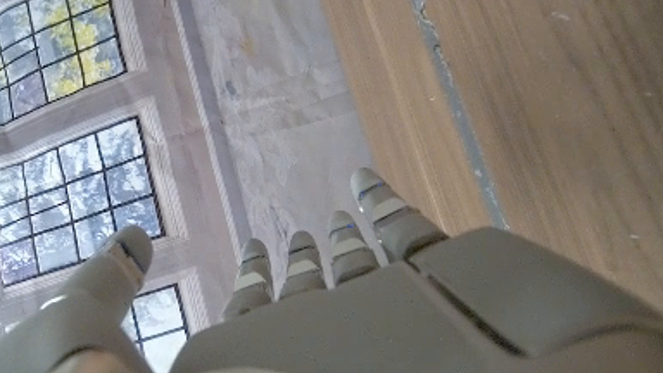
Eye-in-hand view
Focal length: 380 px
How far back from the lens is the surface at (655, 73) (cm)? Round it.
15 cm
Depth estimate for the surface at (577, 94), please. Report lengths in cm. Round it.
18 cm
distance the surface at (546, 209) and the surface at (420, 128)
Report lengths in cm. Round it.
14 cm
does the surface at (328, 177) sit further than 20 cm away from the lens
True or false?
True
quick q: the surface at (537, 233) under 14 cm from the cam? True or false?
False
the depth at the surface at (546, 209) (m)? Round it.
0.23 m
